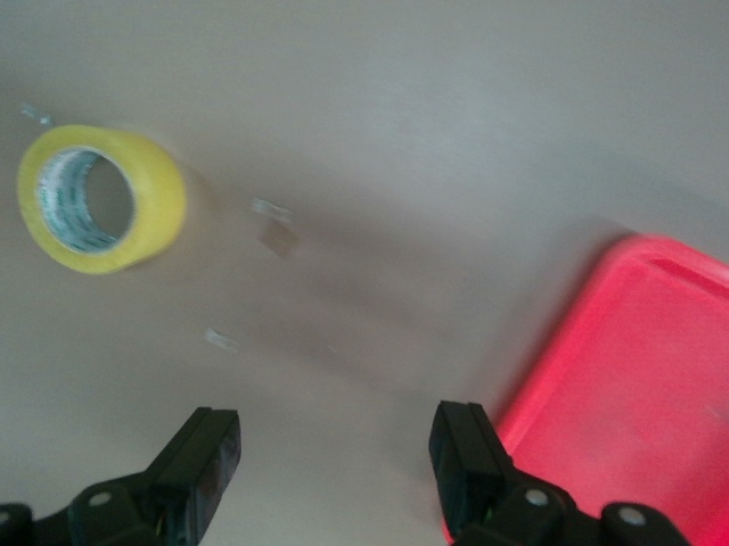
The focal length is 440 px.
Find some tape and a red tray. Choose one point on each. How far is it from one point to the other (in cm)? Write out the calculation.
Tape: at (57, 164), depth: about 33.5 cm
Red tray: at (619, 415), depth: about 39.0 cm
Gap across the image: about 50.9 cm
Depth gap = 39.0 - 33.5 = 5.5 cm
Total distance = sqrt(gap across the image^2 + depth gap^2) = sqrt(50.9^2 + 5.5^2) = 51.2 cm
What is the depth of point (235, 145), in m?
0.359
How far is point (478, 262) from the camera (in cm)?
36.7
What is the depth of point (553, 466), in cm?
40.8
